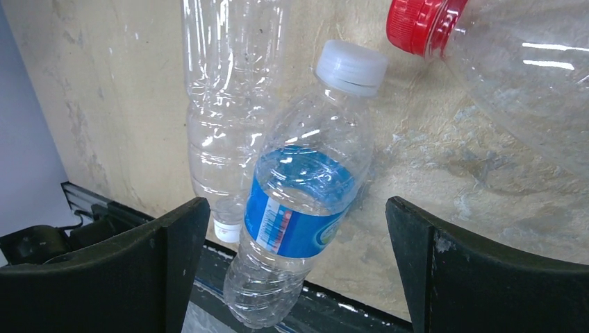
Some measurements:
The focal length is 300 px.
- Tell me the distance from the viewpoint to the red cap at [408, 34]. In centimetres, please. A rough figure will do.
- approx. 11 cm
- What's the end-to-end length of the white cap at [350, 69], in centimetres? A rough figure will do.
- approx. 3 cm
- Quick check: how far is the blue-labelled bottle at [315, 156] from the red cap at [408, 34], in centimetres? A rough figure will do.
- approx. 7 cm
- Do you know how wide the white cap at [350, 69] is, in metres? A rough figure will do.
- approx. 0.02 m
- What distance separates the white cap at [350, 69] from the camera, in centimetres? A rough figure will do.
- approx. 13 cm
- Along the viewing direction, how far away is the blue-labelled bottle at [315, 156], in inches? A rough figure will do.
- approx. 6 in
